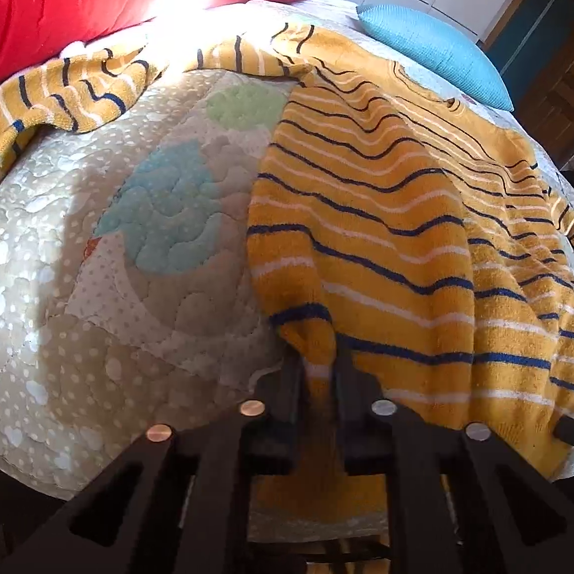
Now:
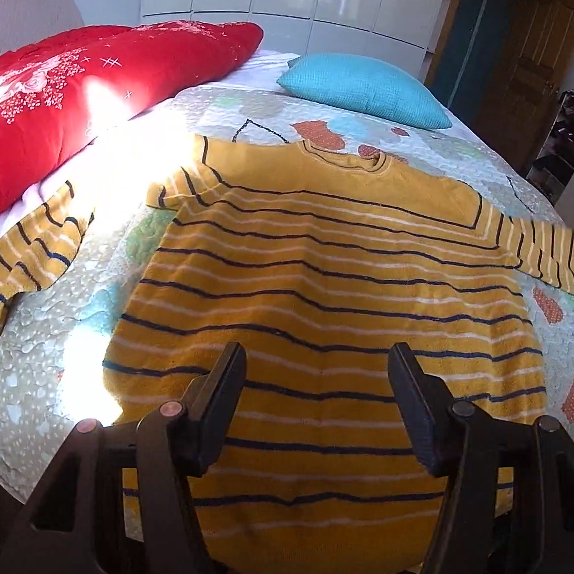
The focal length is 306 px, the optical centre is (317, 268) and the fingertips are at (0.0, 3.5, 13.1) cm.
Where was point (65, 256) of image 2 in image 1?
[122, 100]
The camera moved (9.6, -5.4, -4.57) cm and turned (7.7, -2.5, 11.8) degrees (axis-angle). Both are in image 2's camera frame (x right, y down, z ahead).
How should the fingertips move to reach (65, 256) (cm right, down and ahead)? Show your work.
Same point in image 1: (122, 100)
Lens distortion: too large to triangulate
Depth ≈ 22.1 cm
Right of the camera ≈ -24.3 cm
Down from the camera ≈ -1.1 cm
From the fingertips = (right, down, depth) - fingertips = (-24.3, -1.1, 22.1) - (0.0, 3.5, 13.1) = (-24.3, -4.6, 9.0) cm
Is that point where the fingertips would close? no
